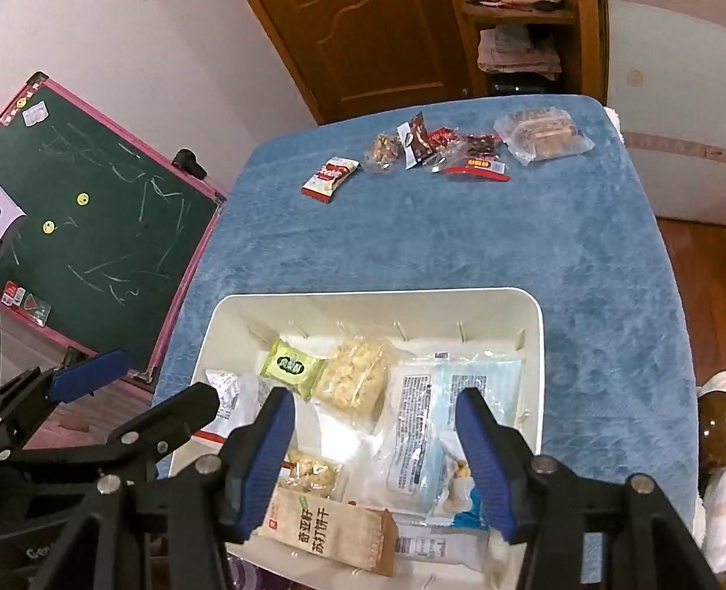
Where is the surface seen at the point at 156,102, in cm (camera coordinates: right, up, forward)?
(-68.1, 63.0, 89.8)

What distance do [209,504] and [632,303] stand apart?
1.219 ft

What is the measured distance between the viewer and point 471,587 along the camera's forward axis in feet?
0.66

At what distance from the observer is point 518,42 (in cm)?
88.8

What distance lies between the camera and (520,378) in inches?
11.01

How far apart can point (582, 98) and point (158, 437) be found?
26.05 inches

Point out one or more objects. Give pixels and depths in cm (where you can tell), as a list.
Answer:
- brown cracker pack (333,536): 24.7 cm
- green chalkboard (100,233): 62.7 cm
- red-and-white cookie pack (331,179): 50.2 cm
- white bin (534,343)
- blue-covered table (432,244): 40.0 cm
- clear biscuit pack (542,134)

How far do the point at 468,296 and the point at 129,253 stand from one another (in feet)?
2.43

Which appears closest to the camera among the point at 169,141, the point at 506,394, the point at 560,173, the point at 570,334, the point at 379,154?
the point at 506,394

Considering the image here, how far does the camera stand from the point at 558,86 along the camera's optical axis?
895 millimetres

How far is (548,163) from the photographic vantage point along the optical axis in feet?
1.30

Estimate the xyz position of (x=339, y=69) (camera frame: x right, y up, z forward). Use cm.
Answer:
(-11.9, 107.7, 145.6)

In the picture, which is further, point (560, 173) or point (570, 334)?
point (560, 173)

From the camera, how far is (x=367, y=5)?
111.8cm

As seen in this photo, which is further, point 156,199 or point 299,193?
point 156,199

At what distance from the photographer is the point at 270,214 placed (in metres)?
0.54

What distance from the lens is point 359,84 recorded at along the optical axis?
1.51 m
